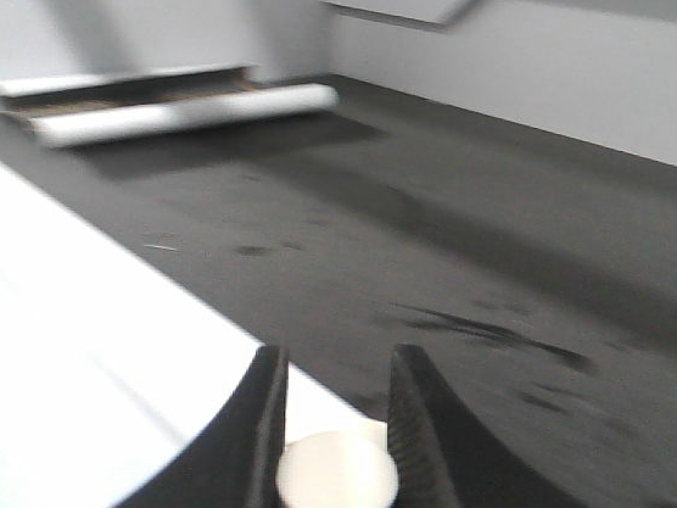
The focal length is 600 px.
For this image, determine the depth of the point at (654, 173). -> 33.0 inches.
For this image, determine the depth of the point at (359, 4). -> 42.3 inches.
For this image, determine the depth of the point at (122, 188). -> 24.1 inches.
